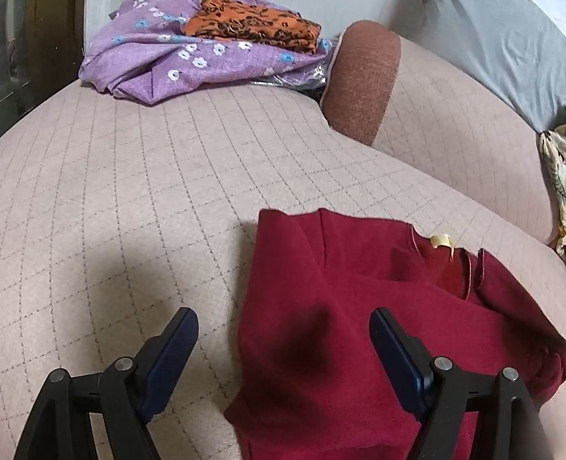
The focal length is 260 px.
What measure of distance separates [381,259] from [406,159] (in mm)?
280

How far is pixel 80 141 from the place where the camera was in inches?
9.17

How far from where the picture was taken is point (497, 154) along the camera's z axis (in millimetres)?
362

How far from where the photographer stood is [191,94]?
32.7 cm

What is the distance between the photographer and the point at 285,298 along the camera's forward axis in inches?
5.69

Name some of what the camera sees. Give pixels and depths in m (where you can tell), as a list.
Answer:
- quilted bed (127, 201): 0.199 m
- red sweater (353, 344)

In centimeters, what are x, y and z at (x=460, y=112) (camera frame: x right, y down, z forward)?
(31.2, -21.1, 34.9)

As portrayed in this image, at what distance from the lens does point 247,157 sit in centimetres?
27.5

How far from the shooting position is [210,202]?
0.221 m

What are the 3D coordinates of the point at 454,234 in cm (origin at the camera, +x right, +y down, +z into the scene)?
(22.9, 0.4, 29.5)

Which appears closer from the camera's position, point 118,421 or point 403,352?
point 118,421

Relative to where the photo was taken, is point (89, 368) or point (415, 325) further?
point (415, 325)

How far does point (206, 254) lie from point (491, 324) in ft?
0.981

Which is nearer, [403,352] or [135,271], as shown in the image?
[403,352]

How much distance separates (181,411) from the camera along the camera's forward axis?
11.5cm

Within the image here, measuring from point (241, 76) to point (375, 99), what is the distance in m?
0.215

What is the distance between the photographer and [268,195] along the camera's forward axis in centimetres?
24.6

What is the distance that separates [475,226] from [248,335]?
1.251 ft
